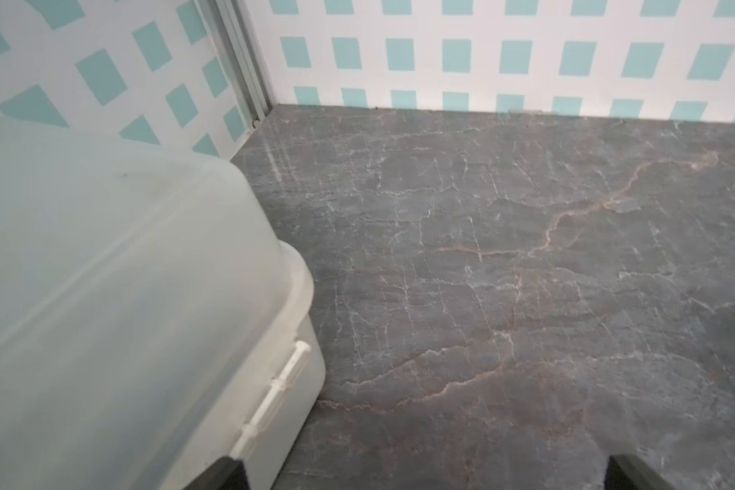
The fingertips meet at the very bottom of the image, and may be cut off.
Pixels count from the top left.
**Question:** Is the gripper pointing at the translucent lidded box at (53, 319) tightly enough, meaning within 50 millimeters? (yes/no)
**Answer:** no

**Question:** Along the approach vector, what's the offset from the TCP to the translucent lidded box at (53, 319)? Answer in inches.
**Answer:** 0.3 inches

